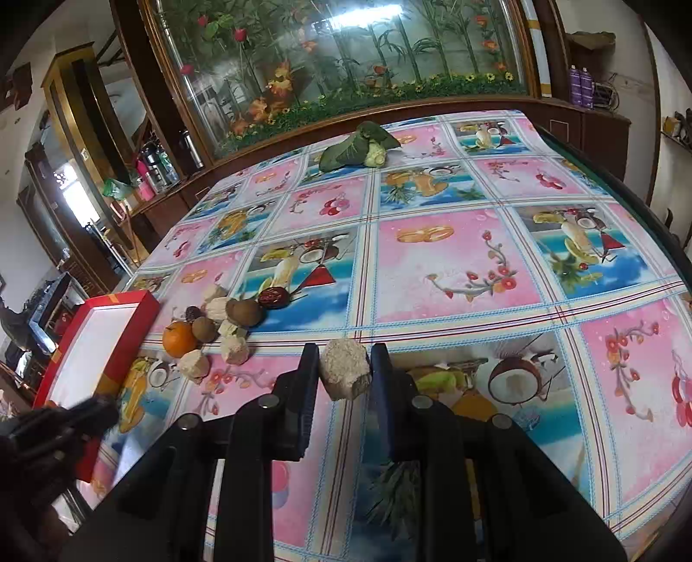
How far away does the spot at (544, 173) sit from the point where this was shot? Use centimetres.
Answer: The camera is 26.3 centimetres from the spot at (544, 173).
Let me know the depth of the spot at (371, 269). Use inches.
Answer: Somewhere near 8.7 inches.
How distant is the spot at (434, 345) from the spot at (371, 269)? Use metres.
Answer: Roughly 0.090 metres.
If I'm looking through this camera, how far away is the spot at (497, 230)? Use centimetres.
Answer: It's roughly 21.0 centimetres from the lens.
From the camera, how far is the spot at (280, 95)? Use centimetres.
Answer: About 104.5 centimetres from the camera.
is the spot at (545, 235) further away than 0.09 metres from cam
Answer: Yes
